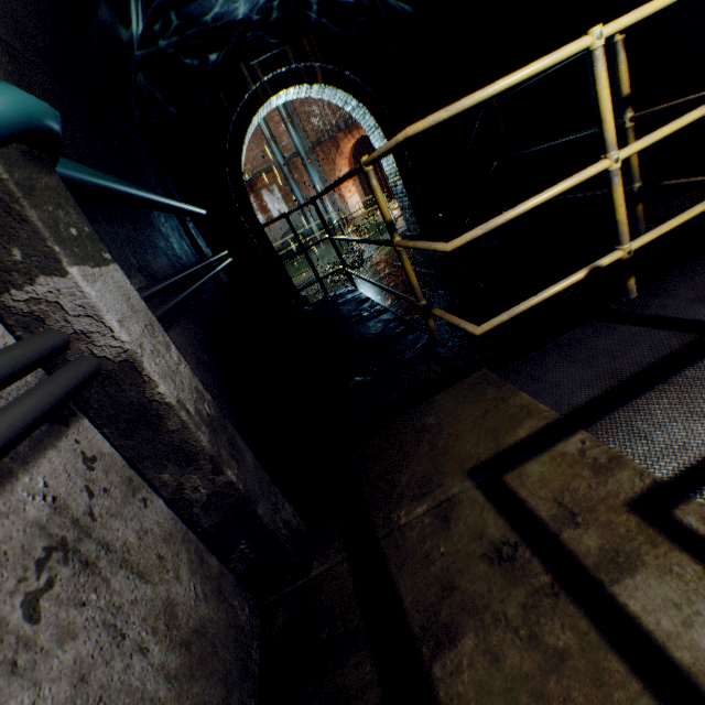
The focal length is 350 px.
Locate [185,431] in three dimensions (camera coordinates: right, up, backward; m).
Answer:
(-0.50, -0.23, -1.05)

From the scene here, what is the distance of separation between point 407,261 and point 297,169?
21005 millimetres

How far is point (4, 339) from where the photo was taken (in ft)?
2.78

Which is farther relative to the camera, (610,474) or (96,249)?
(610,474)

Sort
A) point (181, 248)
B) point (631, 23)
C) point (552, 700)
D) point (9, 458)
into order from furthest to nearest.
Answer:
point (181, 248), point (631, 23), point (552, 700), point (9, 458)

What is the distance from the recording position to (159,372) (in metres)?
1.01

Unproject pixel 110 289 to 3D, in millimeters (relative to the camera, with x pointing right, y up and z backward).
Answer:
(-674, 177, -982)

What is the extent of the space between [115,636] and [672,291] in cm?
259

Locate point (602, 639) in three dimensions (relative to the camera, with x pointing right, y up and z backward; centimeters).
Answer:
(60, -69, -84)

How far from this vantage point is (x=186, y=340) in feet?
6.51

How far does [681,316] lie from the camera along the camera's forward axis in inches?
65.1

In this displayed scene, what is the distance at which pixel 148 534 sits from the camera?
975 mm

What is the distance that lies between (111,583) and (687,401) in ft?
6.09

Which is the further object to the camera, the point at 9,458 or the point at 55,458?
the point at 55,458

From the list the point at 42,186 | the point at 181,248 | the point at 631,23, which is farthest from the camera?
the point at 181,248

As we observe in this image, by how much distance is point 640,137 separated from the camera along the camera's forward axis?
3670 millimetres

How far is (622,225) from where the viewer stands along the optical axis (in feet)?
5.83

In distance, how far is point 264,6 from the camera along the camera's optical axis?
4953 millimetres

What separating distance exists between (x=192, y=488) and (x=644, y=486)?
55.5 inches

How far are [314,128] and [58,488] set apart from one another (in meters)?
22.5

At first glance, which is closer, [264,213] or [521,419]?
[521,419]

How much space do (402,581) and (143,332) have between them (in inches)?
44.9

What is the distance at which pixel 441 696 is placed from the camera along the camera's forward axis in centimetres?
88
